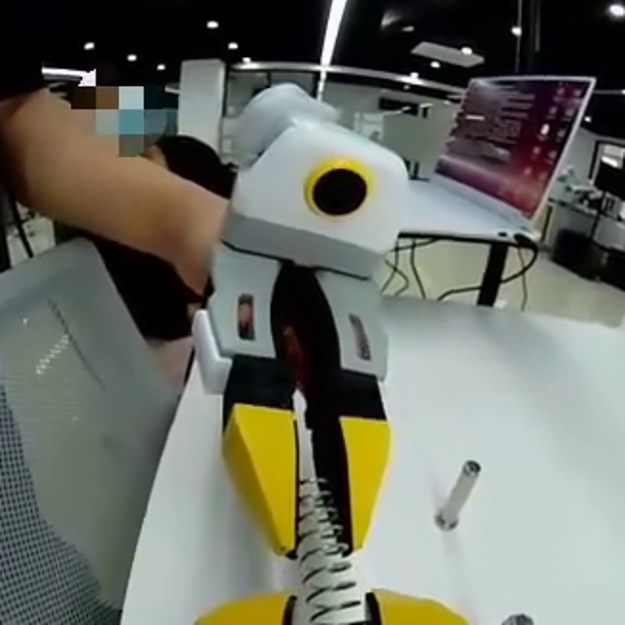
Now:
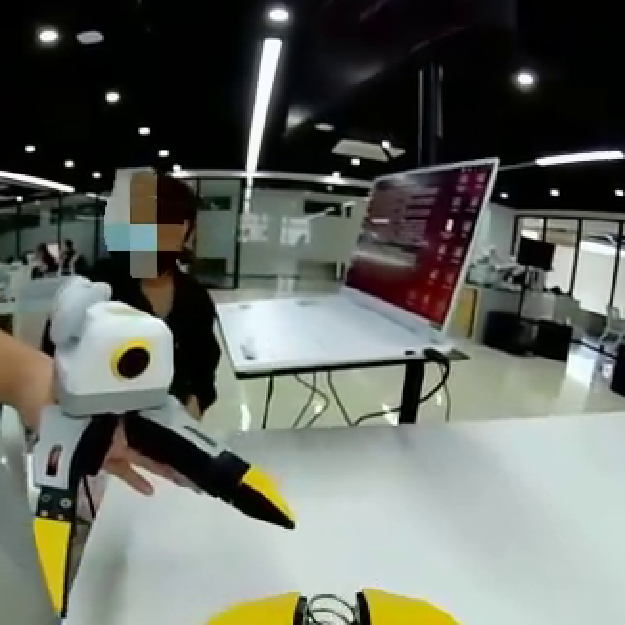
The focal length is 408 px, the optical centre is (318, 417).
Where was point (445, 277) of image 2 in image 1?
[538, 174]
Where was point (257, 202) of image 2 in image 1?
[330, 95]
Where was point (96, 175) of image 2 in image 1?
[161, 67]
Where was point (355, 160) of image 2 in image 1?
[435, 62]
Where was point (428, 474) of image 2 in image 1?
[505, 353]
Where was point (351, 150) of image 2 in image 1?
[432, 53]
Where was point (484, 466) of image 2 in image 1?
[555, 357]
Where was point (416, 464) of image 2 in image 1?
[495, 346]
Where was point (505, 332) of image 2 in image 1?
[575, 253]
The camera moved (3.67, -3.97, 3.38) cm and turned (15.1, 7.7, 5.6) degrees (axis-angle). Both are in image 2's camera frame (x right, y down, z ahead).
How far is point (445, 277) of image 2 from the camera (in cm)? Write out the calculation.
In image 1: (538, 174)
Lens distortion: too large to triangulate
Depth ≈ 45.4 cm
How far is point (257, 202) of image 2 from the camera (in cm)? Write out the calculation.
In image 1: (330, 95)
Lens distortion: too large to triangulate
Depth ≈ 507.9 cm
